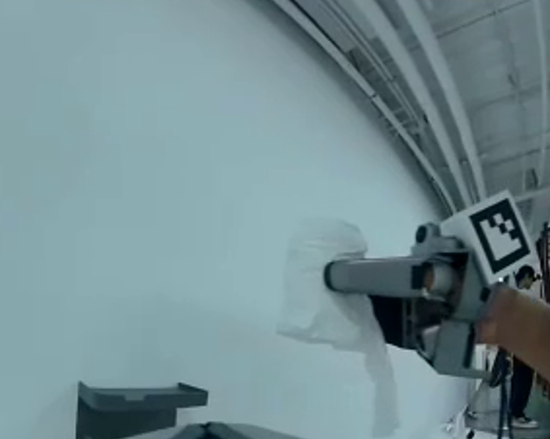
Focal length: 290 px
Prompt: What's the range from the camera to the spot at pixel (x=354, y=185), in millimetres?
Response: roughly 1291mm

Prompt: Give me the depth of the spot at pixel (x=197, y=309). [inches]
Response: roughly 19.3in

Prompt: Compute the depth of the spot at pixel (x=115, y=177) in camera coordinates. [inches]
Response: roughly 17.6in

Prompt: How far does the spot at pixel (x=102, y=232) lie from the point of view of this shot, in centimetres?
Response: roughly 39.7cm

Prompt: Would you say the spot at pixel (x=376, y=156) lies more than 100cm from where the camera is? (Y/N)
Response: Y

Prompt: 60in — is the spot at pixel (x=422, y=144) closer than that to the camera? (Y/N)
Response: N

